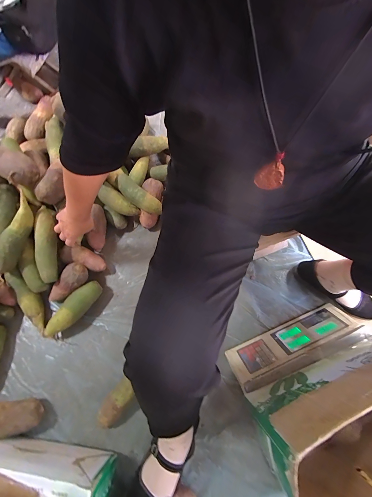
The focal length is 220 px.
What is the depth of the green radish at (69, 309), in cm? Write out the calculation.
Endpoints: (97, 281), (47, 337)
Physical size ≈ 21.0 cm
Apparent size = √((97 - 47)² + (337 - 281)²) = 75 px
Distance = focal length × physical size / apparent size = 220 × 21.0 / 75 = 61.6 cm
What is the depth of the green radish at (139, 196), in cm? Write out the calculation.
Endpoints: (117, 179), (160, 214)
Physical size ≈ 17.1 cm
Apparent size = √((160 - 117)² + (214 - 179)²) = 55 px
Distance = focal length × physical size / apparent size = 220 × 17.1 / 55 = 68.4 cm
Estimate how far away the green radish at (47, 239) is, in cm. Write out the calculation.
Endpoints: (45, 206), (45, 283)
Physical size ≈ 21.2 cm
Apparent size = 283 - 206 = 77 px
Distance = focal length × physical size / apparent size = 220 × 21.2 / 77 = 60.6 cm
